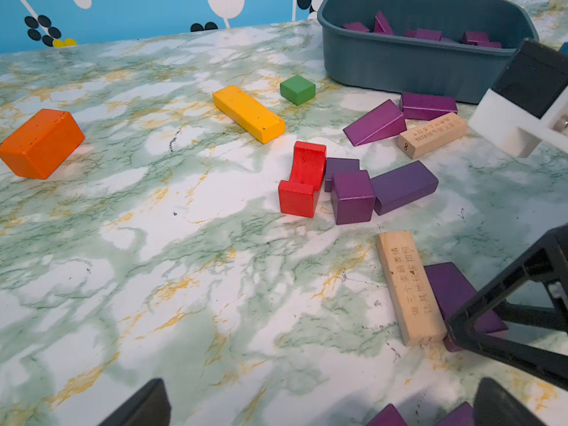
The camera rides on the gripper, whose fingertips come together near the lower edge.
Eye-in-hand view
Question: Where does the dark teal-grey plastic storage bin at 372,61 lie vertically with respect to the gripper's line of approach, according to the wrist camera? Report lengths in cm.
Answer: 7.5cm up

Question: For alignment with the dark teal-grey plastic storage bin at 372,61, would you move the gripper left or right?
Answer: right

Question: What is the projected distance from the fingertips to the red arch block at 298,191 along the approach direction? Report lengths in cm.
Answer: 16.3cm

Question: Please say distance from gripper finger tip until the purple brick at 403,185. Report lengths in cm.
Answer: 20.6cm

Question: distance camera the dark teal-grey plastic storage bin at 372,61
Report lengths in cm.
Answer: 35.3cm

Question: Does the end effector need a leftward or rightward shift to align with the red arch block at 298,191?
Answer: left

